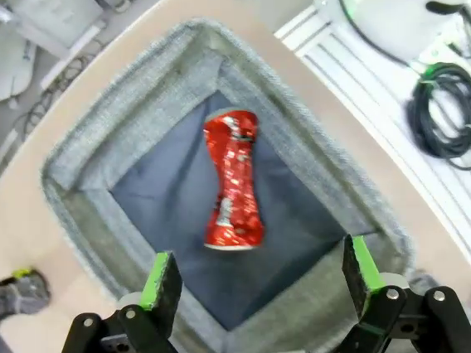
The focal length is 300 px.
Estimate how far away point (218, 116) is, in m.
0.258
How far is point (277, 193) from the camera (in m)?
0.293
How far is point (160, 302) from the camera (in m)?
0.108
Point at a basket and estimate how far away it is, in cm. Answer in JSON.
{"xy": [81, 163], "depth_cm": 26.6}
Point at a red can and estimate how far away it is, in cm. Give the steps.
Pixel: (233, 181)
Edges: (232, 110), (234, 249)
Apparent size = √((234 − 232)² + (249 − 110)²) = 139 px
Real size ≈ 11.8 cm
Distance from the camera = focal length × real size / apparent size = 300 × 11.8 / 139 = 25.5 cm
